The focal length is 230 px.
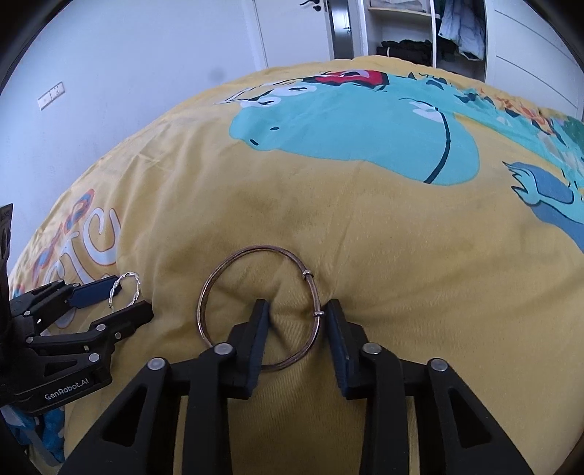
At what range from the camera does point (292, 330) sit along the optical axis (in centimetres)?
9.6

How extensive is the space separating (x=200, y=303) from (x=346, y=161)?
0.455 ft

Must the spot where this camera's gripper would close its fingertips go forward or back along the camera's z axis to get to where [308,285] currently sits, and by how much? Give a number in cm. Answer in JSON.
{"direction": "back", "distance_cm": 2.2}

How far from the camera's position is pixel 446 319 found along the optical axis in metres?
0.083

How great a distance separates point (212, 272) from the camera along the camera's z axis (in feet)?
0.400

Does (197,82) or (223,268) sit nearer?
(223,268)

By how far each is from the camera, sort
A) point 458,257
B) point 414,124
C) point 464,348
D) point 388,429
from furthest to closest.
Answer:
1. point 414,124
2. point 458,257
3. point 464,348
4. point 388,429

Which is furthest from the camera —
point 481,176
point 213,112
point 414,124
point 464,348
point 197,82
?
point 197,82

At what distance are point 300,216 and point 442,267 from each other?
8.5 cm

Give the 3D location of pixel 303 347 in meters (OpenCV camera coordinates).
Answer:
(0.003, 0.042, 0.091)

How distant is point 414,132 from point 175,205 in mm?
239

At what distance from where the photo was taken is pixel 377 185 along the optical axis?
0.450 feet

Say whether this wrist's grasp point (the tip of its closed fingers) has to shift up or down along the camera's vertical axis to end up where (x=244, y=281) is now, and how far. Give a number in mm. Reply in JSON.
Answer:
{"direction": "up", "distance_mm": 20}

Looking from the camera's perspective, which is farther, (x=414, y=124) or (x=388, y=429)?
(x=414, y=124)

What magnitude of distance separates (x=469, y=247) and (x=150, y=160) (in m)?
0.339

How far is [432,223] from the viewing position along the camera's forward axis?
11.3 centimetres

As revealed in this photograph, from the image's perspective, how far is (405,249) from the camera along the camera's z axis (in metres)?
0.107

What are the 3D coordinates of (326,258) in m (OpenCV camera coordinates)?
(0.015, 0.004, 0.113)

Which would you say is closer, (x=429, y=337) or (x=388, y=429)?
(x=388, y=429)

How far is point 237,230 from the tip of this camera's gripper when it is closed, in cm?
6.2

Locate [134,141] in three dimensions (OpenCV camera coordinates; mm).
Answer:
(-349, -231, 349)

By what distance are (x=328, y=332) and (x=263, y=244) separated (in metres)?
0.061

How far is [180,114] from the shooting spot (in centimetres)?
38.7

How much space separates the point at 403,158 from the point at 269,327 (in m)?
0.158

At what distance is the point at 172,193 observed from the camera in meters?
0.177

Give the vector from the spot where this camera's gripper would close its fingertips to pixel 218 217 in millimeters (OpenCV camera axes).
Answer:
(-54, -58, 16)

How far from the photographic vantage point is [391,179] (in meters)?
0.138
